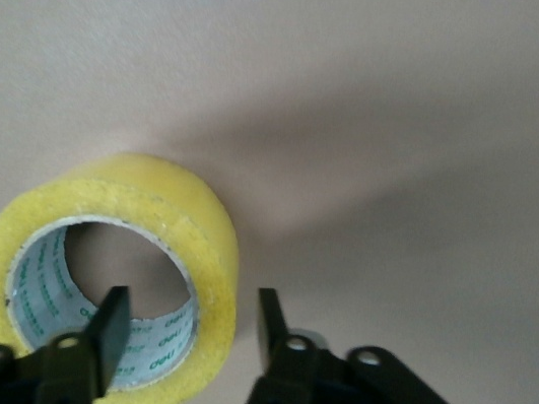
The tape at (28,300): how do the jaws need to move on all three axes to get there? 0.072 metres to the left, 0.001 metres up, 0.004 metres forward
